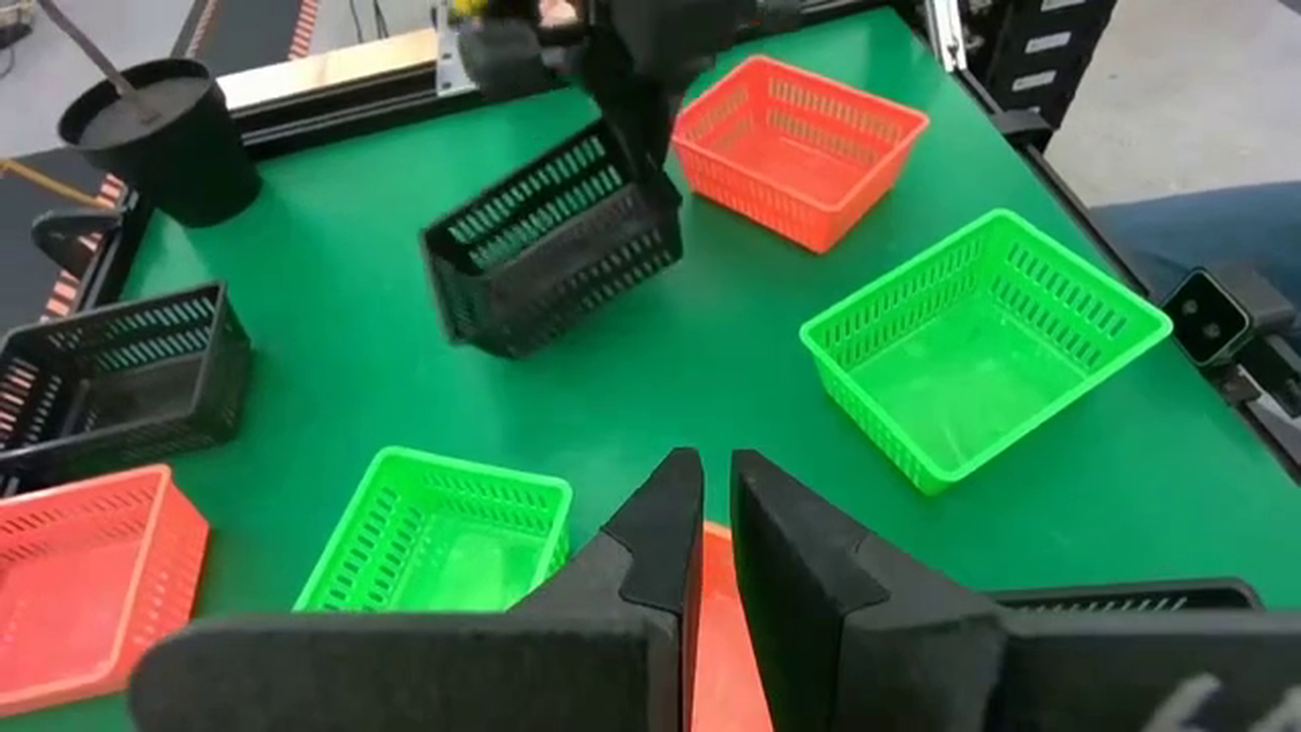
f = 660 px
| the black basket at (x=566, y=232) width, estimated | 10.3 cm |
| which farther the orange-red basket at (x=793, y=145) or the green basket at (x=450, y=539) | the orange-red basket |
| the black basket at (x=566, y=232) z distance from camera | 42.8 cm |
| the black basket at (x=566, y=232) longest visible dimension | 16.2 cm |
